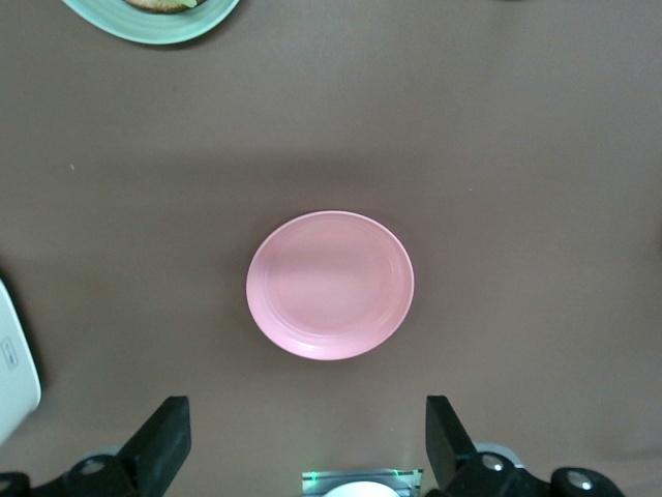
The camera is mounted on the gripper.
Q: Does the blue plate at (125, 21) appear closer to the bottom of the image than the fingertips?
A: no
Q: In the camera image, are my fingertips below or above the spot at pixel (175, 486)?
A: above
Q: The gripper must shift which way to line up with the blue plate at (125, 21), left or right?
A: left
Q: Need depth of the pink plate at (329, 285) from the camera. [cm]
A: 49.9 centimeters
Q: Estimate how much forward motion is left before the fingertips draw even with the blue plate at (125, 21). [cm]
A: 21.9 centimeters
